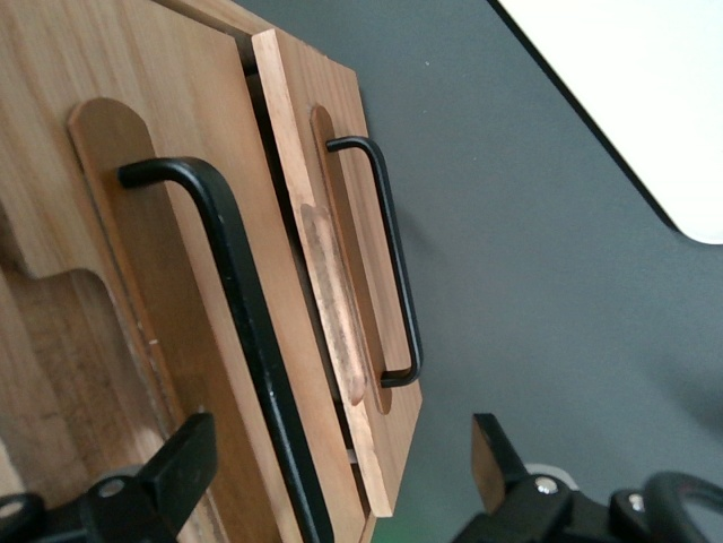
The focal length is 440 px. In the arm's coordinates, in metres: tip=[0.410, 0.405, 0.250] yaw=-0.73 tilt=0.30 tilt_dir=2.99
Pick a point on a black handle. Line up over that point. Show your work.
Black handle: at (237, 306)
Spot straight below the gripper: (404, 296)
Error right in the image ~ -0.026 m
Error up in the image ~ 0.047 m (measured parallel to the ground, though from here the point appears below the landing spot)
Image right, in the arm's axes = (cos(yaw), sin(yaw)) = (cos(-0.73), sin(-0.73)) = (0.745, -0.667)
Image up, in the arm's axes = (-sin(yaw), cos(yaw)) = (0.667, 0.745)
Move = error right * image right + error up * image up = -0.026 * (0.745, -0.667) + 0.047 * (0.667, 0.745) = (0.012, 0.052) m
New position = tip + move = (0.410, 0.405) + (0.012, 0.052) = (0.422, 0.457) m
Length of the move = sqrt(0.012**2 + 0.052**2) = 0.053 m
Already lined up (within 0.02 m)? 0.053 >= 0.02, so no
